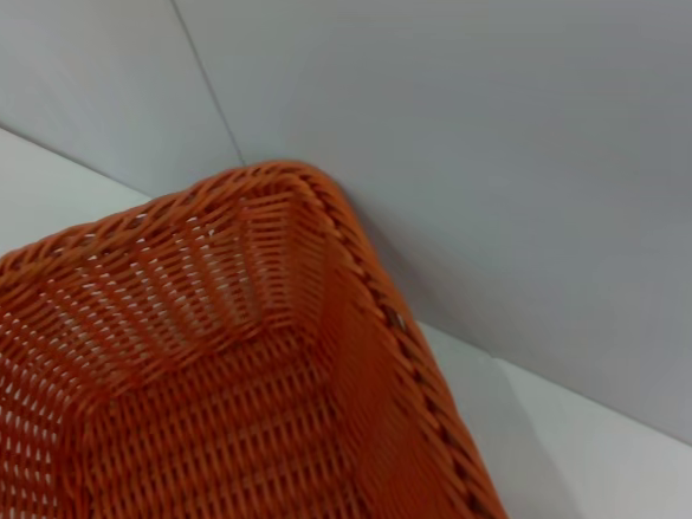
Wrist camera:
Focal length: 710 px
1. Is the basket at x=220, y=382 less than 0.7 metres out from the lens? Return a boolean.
True
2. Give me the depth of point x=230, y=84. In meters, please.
0.317
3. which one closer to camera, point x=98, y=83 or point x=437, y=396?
point x=437, y=396
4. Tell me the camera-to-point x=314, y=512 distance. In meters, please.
0.310
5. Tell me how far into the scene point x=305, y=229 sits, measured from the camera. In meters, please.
0.321
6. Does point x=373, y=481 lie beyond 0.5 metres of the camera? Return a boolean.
False
